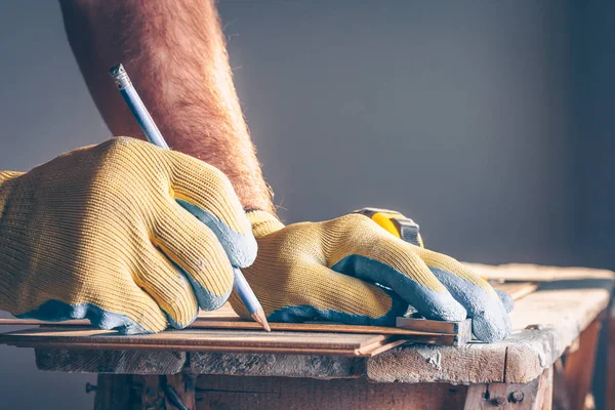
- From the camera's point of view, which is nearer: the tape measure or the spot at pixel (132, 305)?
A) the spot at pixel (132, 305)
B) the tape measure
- A)
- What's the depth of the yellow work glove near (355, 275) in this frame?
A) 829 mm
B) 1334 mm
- A)
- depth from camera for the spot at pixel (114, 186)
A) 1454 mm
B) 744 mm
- B)
